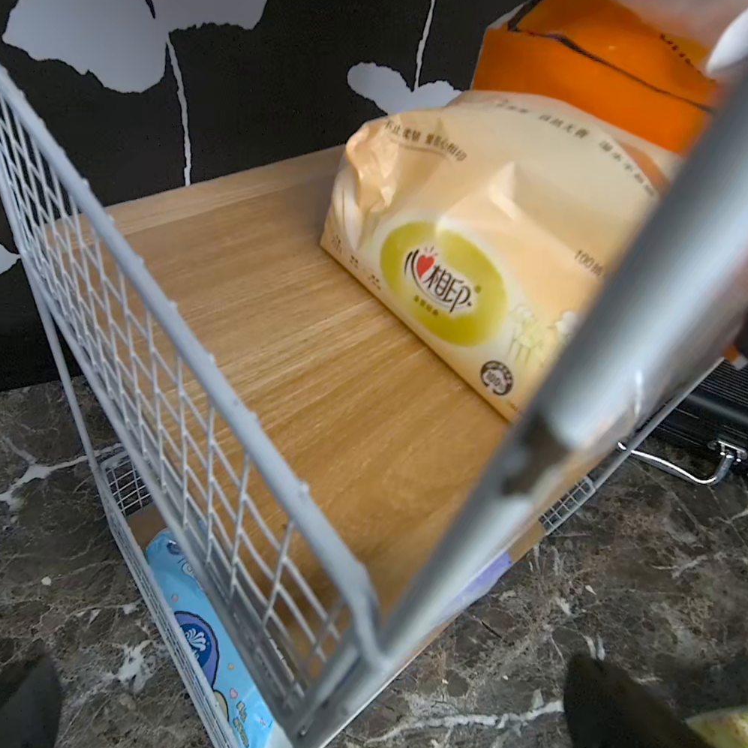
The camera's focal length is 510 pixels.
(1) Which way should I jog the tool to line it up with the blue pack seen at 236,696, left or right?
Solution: left
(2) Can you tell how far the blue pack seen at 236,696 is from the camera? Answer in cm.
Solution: 27.9 centimetres
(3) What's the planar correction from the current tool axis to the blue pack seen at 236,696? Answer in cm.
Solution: 4.7 centimetres left / 17.6 centimetres down
